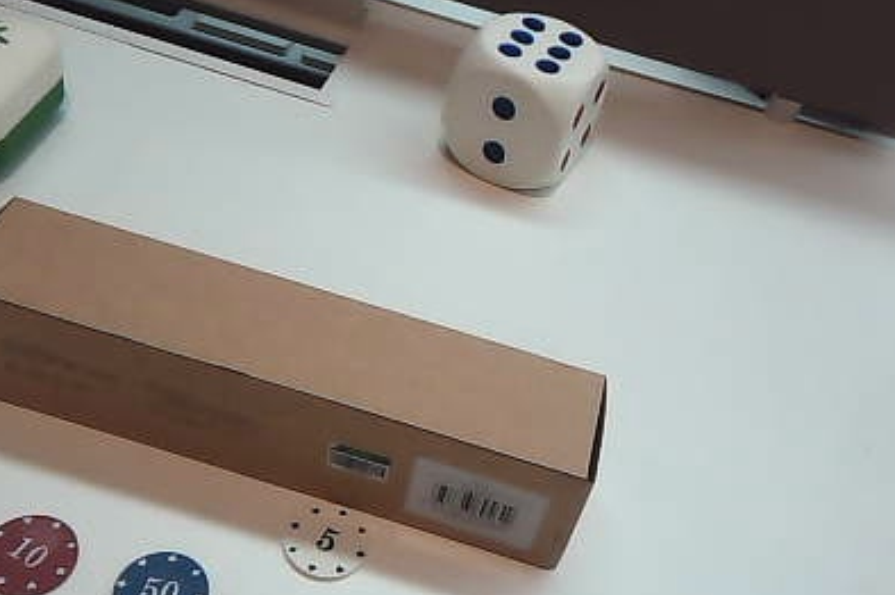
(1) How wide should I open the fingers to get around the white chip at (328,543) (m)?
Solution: My estimate is 0.036 m.
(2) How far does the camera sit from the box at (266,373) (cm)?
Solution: Around 43.7 cm.
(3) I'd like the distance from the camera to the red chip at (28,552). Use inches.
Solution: I'd estimate 17.0 in.
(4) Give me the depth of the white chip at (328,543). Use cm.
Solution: Depth: 46.0 cm.
